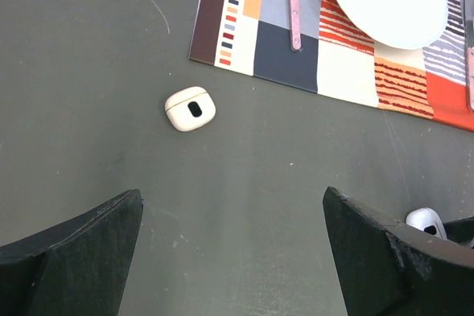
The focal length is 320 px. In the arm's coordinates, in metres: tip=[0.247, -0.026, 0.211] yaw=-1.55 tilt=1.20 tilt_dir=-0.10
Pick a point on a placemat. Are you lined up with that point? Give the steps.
Placemat: pixel (242, 25)
Where the gripper would land if lowered straight down: (181, 230)
Gap right in the picture ~ 0.067 m
Gap up in the picture ~ 0.267 m
Picture right, in the arm's axes = (cos(yaw), sin(yaw)) = (cos(-1.55), sin(-1.55)) = (0.021, -1.000)
Picture up, in the arm's axes = (-sin(yaw), cos(yaw)) = (1.000, 0.021)
Move = gap right * picture right + gap up * picture up = 0.067 * (0.021, -1.000) + 0.267 * (1.000, 0.021) = (0.268, -0.061) m
Target = tip + move = (0.247, -0.026) + (0.268, -0.061) = (0.515, -0.087) m
Length of the move = sqrt(0.268**2 + (-0.061)**2) = 0.275 m
Lined up (within 0.02 m)? 0.275 >= 0.02, so no
